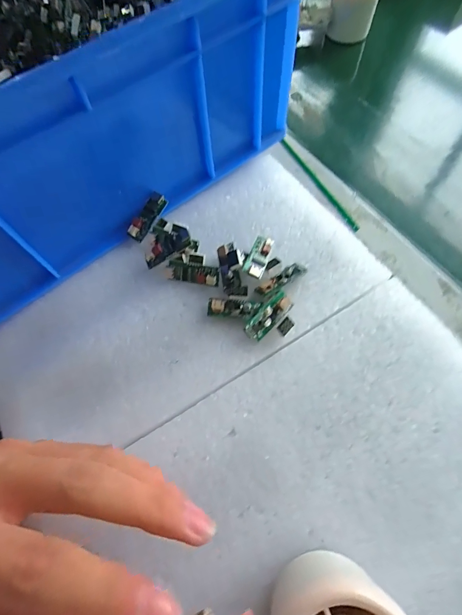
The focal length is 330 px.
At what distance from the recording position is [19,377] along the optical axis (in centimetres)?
21.5

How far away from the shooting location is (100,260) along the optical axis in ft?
0.818

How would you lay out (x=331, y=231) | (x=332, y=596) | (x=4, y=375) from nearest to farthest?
1. (x=332, y=596)
2. (x=4, y=375)
3. (x=331, y=231)

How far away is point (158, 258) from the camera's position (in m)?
0.236

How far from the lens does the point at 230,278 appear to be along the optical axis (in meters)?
0.228

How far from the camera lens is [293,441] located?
189 millimetres

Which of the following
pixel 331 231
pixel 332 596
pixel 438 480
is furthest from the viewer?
pixel 331 231

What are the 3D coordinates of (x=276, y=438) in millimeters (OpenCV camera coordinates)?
(26, 76, 190)

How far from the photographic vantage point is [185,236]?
23.1 centimetres

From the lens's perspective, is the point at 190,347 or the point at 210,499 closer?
the point at 210,499

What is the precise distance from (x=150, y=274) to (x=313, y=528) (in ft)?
0.614

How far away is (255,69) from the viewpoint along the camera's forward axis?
0.757 ft

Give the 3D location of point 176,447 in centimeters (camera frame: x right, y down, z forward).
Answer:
(-3.1, 8.1, 18.9)

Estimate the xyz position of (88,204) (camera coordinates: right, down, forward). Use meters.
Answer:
(-0.102, -0.074, 0.235)

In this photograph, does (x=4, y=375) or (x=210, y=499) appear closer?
(x=210, y=499)

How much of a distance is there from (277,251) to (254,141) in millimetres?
110

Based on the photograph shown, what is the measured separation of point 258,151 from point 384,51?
518 mm

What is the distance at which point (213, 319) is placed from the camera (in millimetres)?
221

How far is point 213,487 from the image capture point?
0.591ft

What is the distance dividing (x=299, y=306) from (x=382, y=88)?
2.059 ft

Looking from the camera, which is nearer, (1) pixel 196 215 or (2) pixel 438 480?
(2) pixel 438 480

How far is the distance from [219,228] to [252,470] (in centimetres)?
17.2

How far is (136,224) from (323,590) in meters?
0.234
